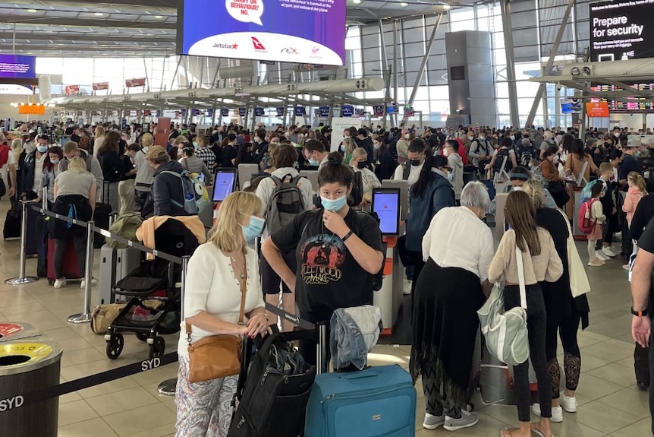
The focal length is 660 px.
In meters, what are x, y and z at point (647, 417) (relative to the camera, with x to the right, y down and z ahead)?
(2.18, 1.35, 4.47)

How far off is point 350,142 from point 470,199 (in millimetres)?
5156

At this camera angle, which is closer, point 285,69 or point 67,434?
point 67,434

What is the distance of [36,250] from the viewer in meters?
9.34

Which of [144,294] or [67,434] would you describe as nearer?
[67,434]

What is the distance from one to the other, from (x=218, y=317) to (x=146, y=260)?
11.0 ft

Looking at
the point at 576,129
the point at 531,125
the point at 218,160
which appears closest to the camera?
the point at 218,160

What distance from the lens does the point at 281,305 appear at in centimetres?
578

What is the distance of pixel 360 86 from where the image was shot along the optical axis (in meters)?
16.9

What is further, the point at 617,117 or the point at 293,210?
the point at 617,117

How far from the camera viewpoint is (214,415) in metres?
3.16

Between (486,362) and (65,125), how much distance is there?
36.7 metres

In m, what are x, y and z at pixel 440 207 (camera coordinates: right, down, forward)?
(1.00, -0.09, 5.78)

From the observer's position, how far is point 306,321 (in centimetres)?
328

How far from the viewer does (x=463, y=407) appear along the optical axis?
13.9 ft

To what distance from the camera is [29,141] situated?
14820mm

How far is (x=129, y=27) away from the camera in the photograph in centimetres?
3622

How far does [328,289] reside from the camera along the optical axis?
3.29 metres

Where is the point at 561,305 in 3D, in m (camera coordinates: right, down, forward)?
(1.53, 0.56, 4.29)

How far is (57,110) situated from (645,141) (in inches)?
2075

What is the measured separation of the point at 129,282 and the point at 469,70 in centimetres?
2560

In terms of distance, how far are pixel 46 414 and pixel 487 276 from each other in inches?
102

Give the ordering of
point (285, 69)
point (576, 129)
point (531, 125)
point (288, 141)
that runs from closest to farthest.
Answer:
point (288, 141)
point (576, 129)
point (531, 125)
point (285, 69)
